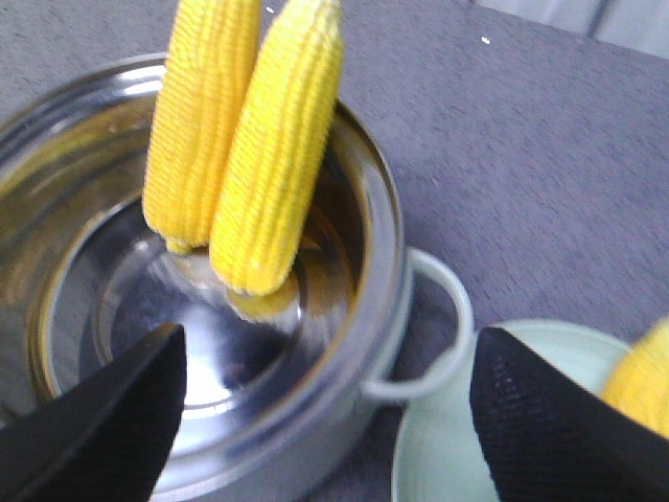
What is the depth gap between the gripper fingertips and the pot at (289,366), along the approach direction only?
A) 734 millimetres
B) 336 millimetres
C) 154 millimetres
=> C
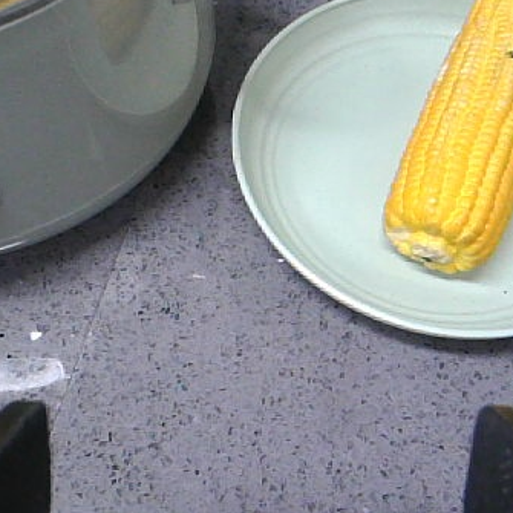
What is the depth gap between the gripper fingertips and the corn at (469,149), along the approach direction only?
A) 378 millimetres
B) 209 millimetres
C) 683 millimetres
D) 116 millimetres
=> B
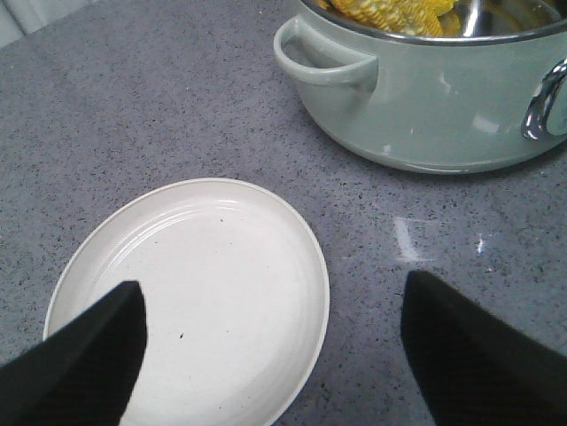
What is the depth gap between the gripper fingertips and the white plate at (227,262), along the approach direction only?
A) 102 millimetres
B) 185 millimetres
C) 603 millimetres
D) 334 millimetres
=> B
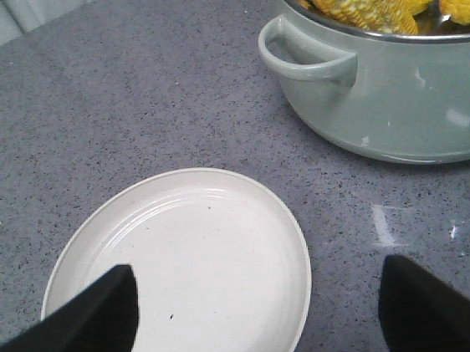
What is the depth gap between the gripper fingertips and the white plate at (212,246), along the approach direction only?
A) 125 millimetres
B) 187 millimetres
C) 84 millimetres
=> B
